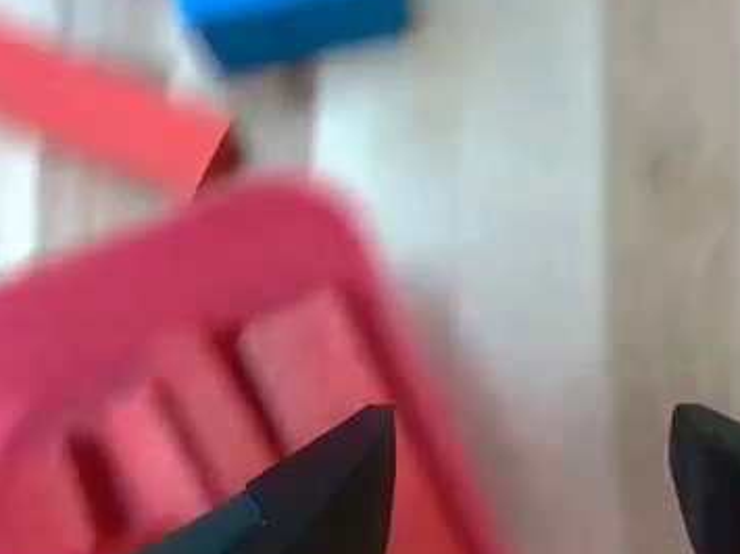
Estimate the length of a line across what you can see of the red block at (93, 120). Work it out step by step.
Real span ≈ 2.5 cm
Endpoints: (79, 152), (117, 69)
Apparent span = √((117 − 79)² + (152 − 69)²) = 91 px
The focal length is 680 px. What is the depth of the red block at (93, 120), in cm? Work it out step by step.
Distance = focal length × real span / apparent span = 680 × 2.5 / 91 = 18.7 cm
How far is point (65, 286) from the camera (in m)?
0.141
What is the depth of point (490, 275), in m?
0.198
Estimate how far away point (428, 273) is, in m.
0.197
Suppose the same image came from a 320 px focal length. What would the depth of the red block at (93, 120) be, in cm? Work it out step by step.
Distance = focal length × real span / apparent span = 320 × 2.5 / 91 = 8.8 cm
